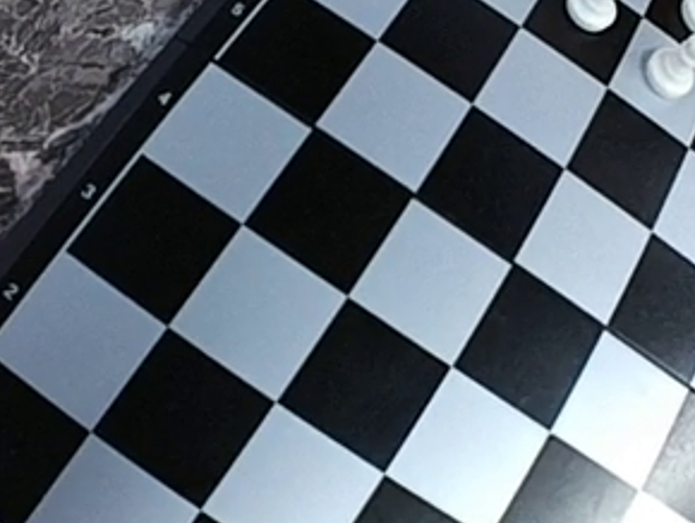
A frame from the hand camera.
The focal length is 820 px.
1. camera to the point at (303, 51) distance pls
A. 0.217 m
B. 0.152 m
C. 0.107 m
A. 0.217 m
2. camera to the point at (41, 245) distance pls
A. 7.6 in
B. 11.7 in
A. 7.6 in
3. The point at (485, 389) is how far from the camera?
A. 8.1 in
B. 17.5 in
A. 8.1 in
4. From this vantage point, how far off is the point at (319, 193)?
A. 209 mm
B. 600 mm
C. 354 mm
A. 209 mm
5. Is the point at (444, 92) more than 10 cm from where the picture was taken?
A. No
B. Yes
B. Yes
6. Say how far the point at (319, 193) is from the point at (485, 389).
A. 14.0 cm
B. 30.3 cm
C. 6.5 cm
C. 6.5 cm
